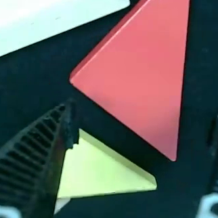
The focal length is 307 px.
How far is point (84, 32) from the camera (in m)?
0.134
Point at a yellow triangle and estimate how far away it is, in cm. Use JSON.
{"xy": [101, 171], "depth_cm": 16.5}
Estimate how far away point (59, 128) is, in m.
0.111
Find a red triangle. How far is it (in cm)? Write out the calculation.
Position in the image: (145, 74)
Endpoints: (92, 50), (184, 57)
Apparent span = √((184 − 92)² + (57 − 50)²) = 92 px
Actual span ≈ 4.2 cm
Distance from the camera = focal length × actual span ÷ apparent span = 307 × 4.2 ÷ 92 = 14.0 cm
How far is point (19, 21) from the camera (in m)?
0.129
